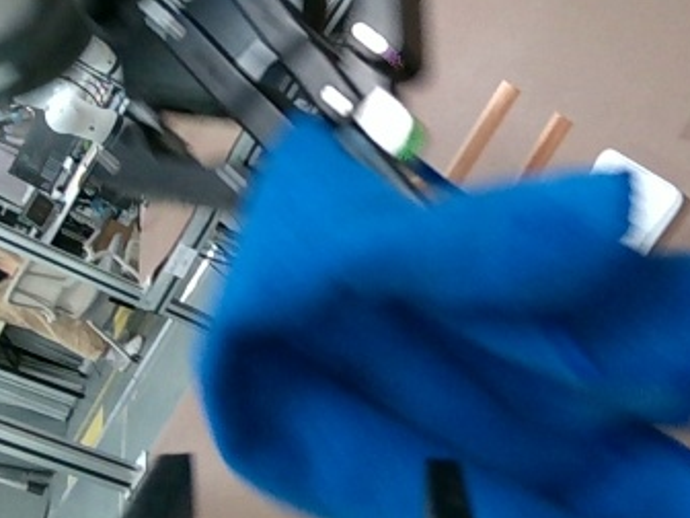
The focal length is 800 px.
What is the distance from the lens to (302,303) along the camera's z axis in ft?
0.560

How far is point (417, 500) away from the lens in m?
0.182

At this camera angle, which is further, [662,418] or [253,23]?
[253,23]

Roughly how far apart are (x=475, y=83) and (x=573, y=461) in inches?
29.86

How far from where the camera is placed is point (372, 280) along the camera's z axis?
0.169m

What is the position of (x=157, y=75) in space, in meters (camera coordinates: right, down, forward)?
(-0.059, -0.058, 0.246)

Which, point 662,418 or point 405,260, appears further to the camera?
point 662,418

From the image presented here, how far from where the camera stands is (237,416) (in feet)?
0.593

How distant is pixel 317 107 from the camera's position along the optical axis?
0.735 feet

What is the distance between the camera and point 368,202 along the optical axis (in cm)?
17.4

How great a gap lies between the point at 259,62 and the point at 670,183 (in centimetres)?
43.8

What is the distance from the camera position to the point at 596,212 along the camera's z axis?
0.547ft

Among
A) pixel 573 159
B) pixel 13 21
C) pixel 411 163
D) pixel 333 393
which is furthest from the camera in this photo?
pixel 573 159

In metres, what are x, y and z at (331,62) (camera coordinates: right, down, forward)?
(-0.004, -0.056, 0.224)

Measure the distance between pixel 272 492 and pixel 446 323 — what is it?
0.056 metres

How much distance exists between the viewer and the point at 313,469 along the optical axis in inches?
7.25

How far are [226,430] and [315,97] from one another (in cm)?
9.6

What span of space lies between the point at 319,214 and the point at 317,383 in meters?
0.040

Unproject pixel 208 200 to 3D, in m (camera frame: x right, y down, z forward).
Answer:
(-0.043, -0.019, 0.249)

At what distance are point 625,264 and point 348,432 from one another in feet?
0.241

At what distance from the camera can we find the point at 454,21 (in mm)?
1048

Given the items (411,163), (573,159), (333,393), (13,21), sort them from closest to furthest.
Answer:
(333,393) < (411,163) < (13,21) < (573,159)

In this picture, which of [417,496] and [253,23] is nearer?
[417,496]
